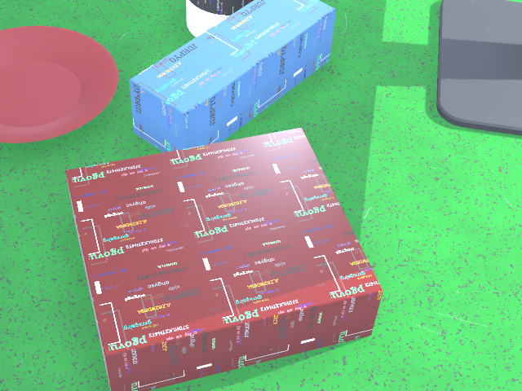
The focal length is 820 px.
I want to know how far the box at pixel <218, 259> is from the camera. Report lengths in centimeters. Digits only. 60.6
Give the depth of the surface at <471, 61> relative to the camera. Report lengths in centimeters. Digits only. 86.1
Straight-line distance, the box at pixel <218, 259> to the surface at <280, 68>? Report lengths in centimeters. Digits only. 25.6
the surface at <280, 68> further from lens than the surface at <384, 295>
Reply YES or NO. YES
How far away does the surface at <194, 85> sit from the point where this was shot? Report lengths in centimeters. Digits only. 72.8
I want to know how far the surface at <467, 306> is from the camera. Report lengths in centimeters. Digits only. 66.2
